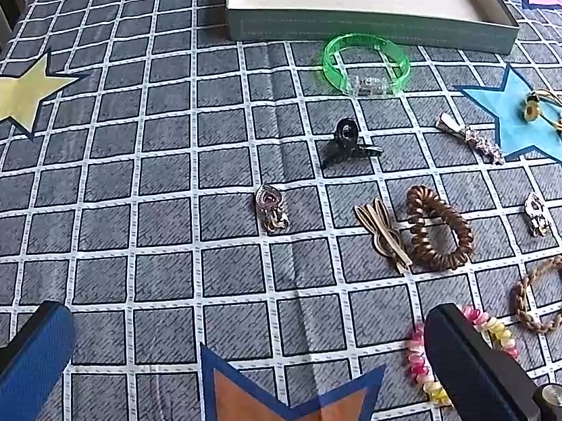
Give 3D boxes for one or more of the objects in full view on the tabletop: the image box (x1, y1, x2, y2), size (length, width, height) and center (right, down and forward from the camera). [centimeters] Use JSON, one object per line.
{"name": "brown braided hair tie", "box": [407, 186, 474, 271], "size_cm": [5.7, 3.7, 1.9], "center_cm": [10.0, 1.3, 25.8]}
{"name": "black hair claw clip", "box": [321, 118, 382, 170], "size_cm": [4.0, 2.5, 1.9], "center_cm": [4.9, -4.7, 29.2]}

